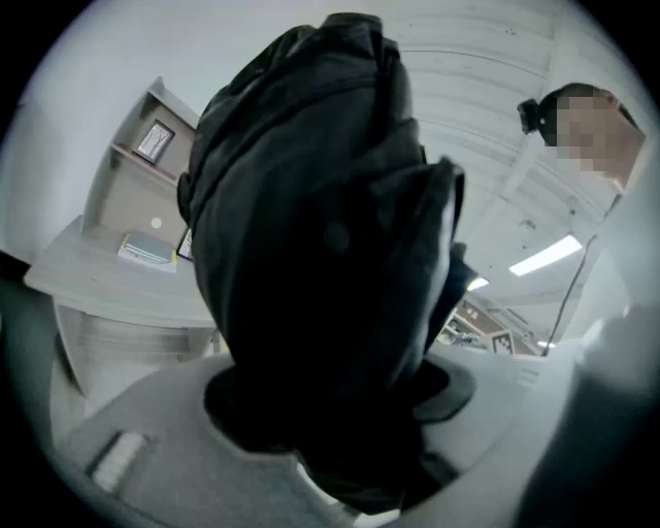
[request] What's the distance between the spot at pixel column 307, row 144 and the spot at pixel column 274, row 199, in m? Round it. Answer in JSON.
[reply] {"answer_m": 0.04}
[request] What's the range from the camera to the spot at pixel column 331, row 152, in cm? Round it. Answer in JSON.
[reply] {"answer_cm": 8}
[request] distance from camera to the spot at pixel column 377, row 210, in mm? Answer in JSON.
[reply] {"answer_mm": 78}
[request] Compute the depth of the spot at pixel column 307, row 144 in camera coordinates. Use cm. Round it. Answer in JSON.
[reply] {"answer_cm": 7}
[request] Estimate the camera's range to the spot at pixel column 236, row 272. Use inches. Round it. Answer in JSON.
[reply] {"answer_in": 3}
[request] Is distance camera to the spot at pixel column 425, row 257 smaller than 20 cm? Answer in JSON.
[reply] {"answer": true}
